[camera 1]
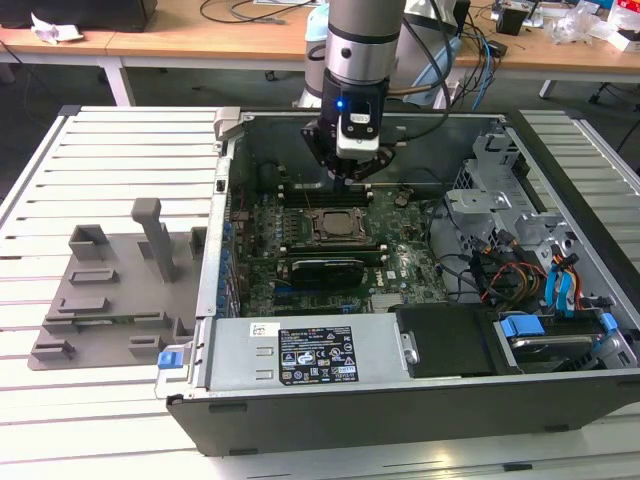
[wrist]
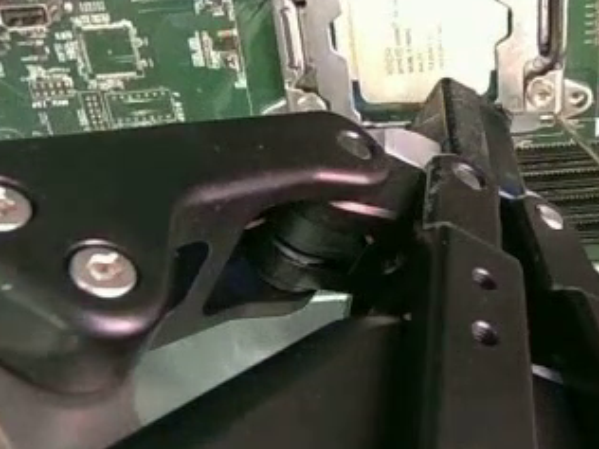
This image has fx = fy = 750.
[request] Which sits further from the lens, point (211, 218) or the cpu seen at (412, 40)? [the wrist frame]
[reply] The cpu seen at (412, 40)
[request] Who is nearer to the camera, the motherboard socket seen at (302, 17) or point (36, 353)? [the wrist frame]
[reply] Point (36, 353)
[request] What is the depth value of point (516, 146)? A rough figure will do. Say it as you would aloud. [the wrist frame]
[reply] Two hundred thirty-six millimetres
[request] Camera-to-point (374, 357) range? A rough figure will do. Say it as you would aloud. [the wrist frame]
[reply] Eighty-four millimetres
